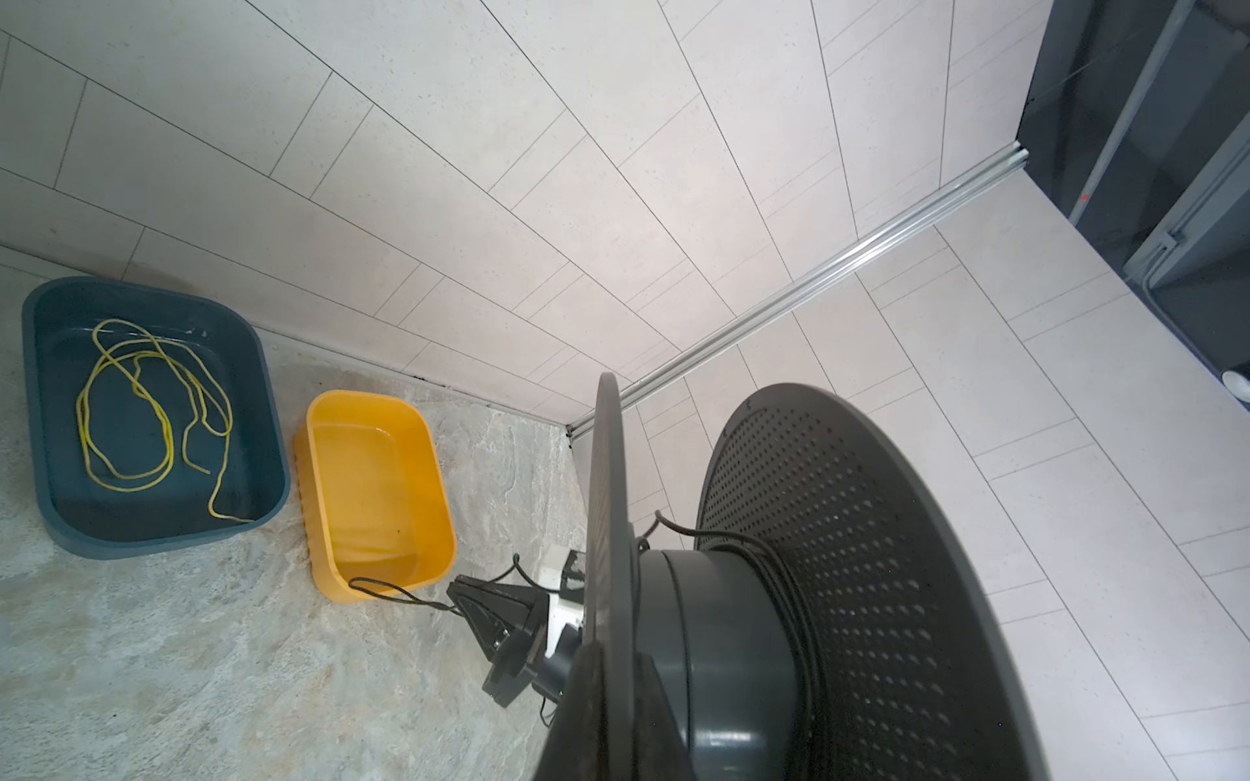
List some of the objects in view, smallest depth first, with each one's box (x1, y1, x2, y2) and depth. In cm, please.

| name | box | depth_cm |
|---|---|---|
| yellow cord | [76, 318, 250, 523] | 48.0 |
| yellow plastic bin | [294, 390, 457, 603] | 59.0 |

